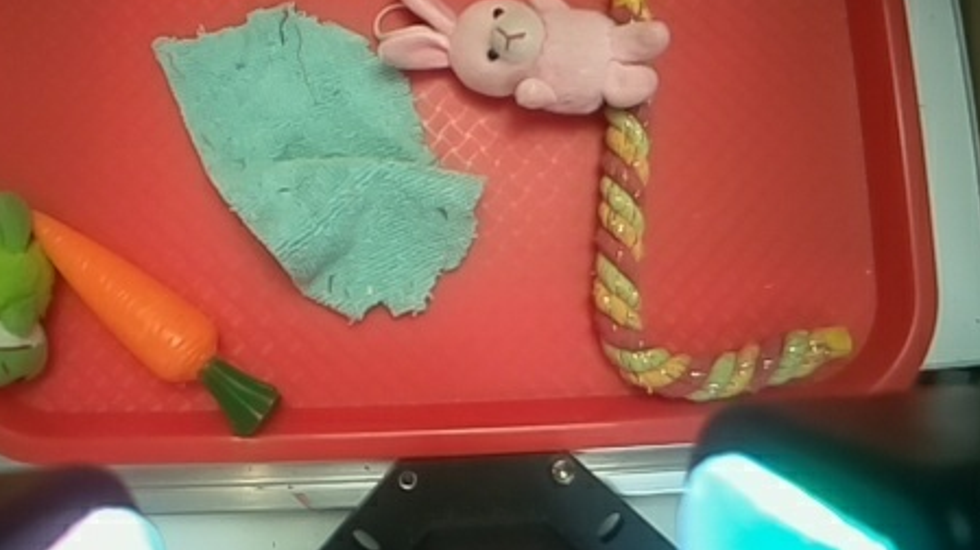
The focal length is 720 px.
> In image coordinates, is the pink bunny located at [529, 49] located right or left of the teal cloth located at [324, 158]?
right
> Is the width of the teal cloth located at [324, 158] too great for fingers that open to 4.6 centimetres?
yes
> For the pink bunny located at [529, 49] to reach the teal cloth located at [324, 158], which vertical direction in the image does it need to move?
down
